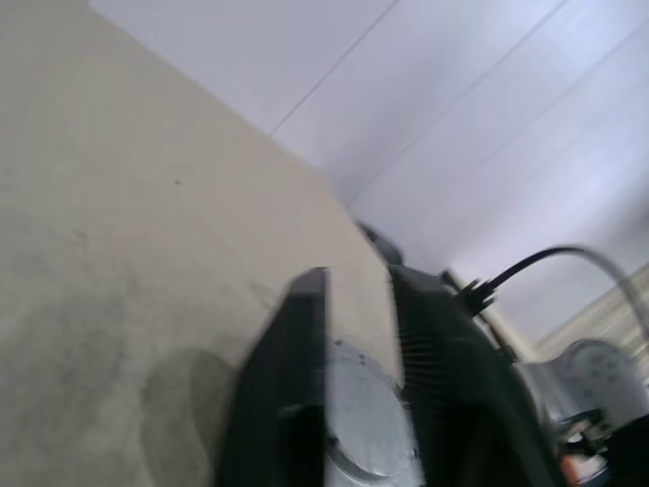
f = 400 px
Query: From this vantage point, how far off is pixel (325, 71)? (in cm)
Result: 67.5 centimetres
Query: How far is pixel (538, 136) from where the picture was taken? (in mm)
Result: 899 millimetres
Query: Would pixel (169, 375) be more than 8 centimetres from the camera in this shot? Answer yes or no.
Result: Yes
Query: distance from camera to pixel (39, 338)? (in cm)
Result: 14.9 centimetres
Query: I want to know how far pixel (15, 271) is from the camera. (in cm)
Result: 16.2 centimetres
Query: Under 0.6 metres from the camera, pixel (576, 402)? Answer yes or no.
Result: Yes
